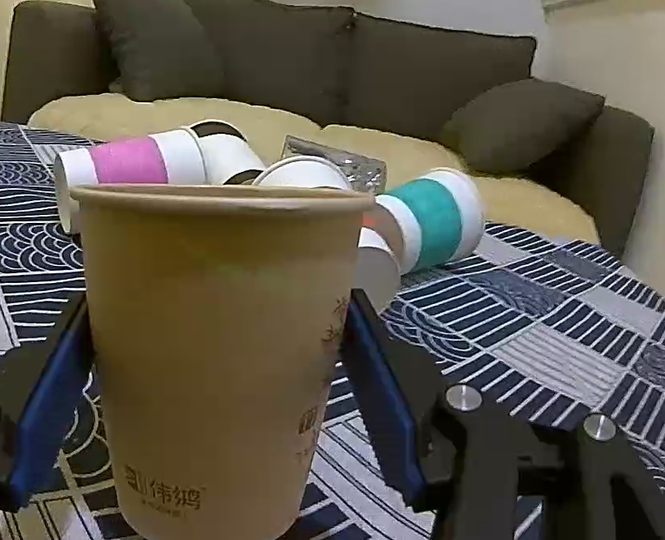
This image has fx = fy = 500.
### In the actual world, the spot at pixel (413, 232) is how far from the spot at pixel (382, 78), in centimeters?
I'd say 107.4 cm.

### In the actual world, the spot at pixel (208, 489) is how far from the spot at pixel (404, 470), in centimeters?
I'd say 4.6 cm.

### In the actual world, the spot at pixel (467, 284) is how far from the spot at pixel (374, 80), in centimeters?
I'd say 105.3 cm.

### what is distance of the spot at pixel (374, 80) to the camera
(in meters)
About 1.282 m from the camera.

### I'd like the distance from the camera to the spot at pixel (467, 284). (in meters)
Maybe 0.364 m.

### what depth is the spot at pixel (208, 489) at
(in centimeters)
10.0 cm from the camera.

